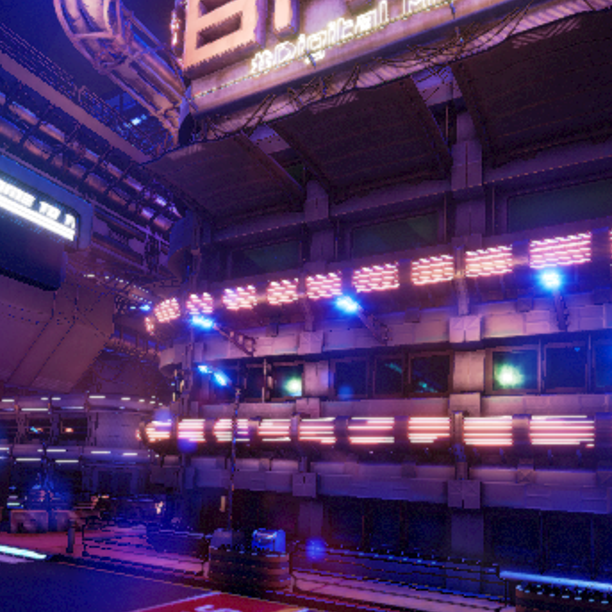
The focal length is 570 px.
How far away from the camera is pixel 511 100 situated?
53.0 feet

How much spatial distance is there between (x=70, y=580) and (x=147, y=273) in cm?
2145

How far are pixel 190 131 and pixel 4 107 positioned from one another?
25.5 ft

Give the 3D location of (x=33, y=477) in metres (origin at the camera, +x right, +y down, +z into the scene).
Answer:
(-25.77, 16.13, 50.19)

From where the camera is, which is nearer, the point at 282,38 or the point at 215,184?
the point at 215,184

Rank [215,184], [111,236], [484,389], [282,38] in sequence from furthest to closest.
[111,236] > [282,38] > [215,184] > [484,389]

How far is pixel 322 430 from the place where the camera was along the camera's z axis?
17.3 meters

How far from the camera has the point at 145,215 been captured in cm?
3351

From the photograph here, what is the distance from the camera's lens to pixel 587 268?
15.8 metres

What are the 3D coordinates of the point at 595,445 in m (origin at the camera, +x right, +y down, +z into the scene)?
(7.03, 3.49, 14.08)

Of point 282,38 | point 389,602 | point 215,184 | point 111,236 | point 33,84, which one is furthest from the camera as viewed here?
point 111,236

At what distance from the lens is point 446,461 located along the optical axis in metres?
16.3

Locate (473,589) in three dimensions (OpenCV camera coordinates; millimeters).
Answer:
(4506, 7649, 14588)

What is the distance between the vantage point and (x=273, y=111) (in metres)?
22.0

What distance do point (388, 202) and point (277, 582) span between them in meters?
12.3

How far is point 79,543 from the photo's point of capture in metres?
19.5

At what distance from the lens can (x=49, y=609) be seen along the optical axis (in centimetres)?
1066

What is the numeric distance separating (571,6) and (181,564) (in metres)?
19.6

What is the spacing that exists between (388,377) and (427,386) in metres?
1.31

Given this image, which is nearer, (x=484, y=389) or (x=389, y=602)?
(x=389, y=602)

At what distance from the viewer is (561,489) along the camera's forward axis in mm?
14584

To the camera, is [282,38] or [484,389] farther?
[282,38]

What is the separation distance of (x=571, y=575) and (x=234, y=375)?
41.5ft
